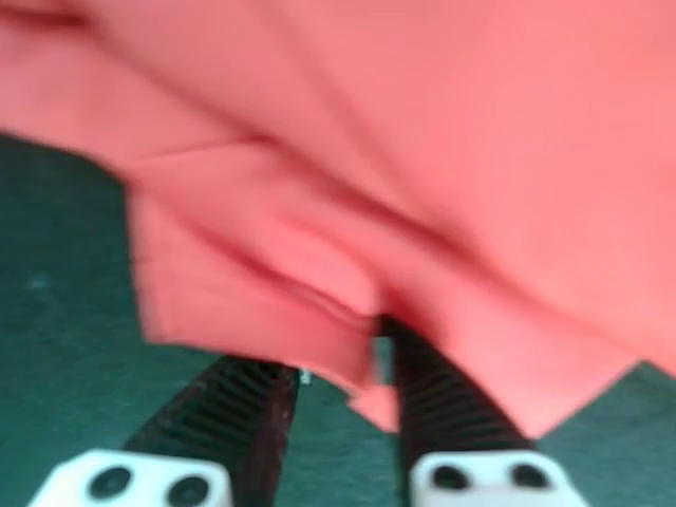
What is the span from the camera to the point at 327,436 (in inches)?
5.33

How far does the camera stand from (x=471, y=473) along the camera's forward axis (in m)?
0.07

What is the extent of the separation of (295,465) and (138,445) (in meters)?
0.07

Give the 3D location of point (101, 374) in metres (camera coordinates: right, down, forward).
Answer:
(-0.067, 0.032, 0.129)

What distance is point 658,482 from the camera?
13.5 centimetres

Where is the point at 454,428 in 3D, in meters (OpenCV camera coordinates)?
(0.019, 0.032, 0.089)

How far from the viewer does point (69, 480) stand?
0.233 ft

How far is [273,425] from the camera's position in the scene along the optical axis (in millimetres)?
97

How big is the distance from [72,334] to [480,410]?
3.98 inches

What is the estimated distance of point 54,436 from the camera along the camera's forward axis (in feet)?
0.47

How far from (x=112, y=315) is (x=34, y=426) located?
5.5cm

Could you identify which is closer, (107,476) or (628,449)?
(107,476)

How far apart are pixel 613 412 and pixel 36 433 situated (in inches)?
6.47

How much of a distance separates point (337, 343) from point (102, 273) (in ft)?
0.19

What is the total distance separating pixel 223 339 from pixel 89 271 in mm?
35

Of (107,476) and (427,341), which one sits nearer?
(107,476)

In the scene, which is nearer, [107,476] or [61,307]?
[107,476]

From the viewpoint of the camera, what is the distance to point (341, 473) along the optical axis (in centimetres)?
14.3

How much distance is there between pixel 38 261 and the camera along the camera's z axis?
0.364 feet

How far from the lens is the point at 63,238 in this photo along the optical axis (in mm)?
107

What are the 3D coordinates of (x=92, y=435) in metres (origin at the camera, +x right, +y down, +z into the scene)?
(-0.076, 0.054, 0.141)
